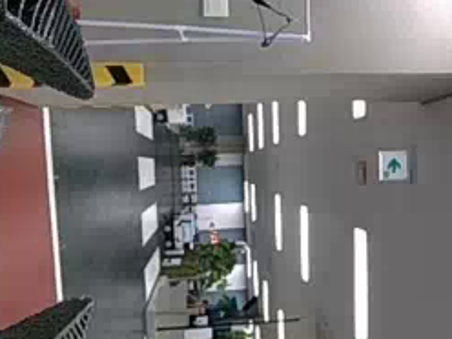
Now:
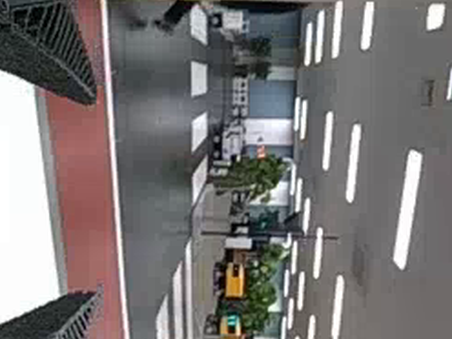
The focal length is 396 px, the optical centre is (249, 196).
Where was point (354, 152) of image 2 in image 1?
[304, 232]
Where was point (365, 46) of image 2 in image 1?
[302, 133]
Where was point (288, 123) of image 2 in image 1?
[239, 206]
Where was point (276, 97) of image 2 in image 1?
[225, 182]
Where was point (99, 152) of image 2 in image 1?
[41, 258]
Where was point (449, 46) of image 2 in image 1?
[374, 132]
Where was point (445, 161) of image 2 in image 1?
[388, 236]
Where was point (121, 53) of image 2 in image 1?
[64, 157]
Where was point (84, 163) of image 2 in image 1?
[24, 272]
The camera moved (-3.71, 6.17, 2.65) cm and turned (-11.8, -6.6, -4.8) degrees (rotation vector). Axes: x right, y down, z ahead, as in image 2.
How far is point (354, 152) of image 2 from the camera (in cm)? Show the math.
In image 1: (304, 232)
Lens distortion: small
Corrected for the turn = (304, 232) rotated by (11.8, 6.6, 4.8) degrees = (352, 157)
Disparity in y = 157 - 152 = 5 px, too small to triangulate
Depth ≈ 647.2 cm
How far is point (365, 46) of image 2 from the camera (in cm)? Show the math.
In image 1: (302, 133)
Lens distortion: small
Corrected for the turn = (302, 133) rotated by (11.8, 6.6, 4.8) degrees = (363, 50)
Disparity in y = 50 - 46 = 4 px, too small to triangulate
Depth ≈ 603.1 cm
